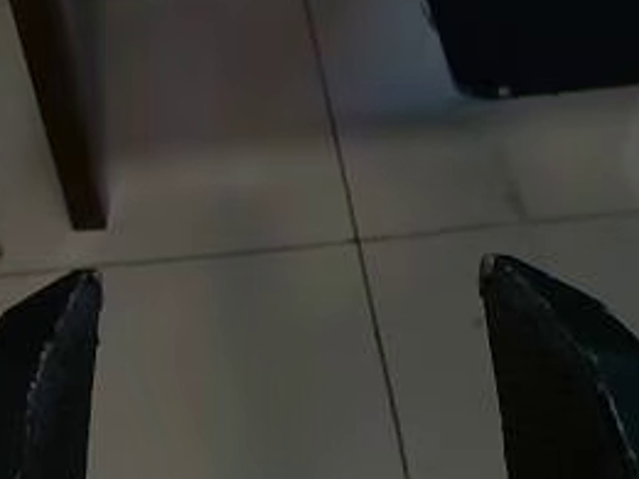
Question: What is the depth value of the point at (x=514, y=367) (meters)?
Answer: 0.104 m.

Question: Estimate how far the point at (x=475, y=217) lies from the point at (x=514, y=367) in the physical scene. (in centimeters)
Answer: 97.3 cm.

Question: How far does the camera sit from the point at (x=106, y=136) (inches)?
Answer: 45.5 in.

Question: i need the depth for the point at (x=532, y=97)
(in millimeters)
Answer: 1192 mm.

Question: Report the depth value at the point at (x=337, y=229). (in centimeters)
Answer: 105.6 cm.

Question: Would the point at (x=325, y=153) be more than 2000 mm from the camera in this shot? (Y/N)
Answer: N.

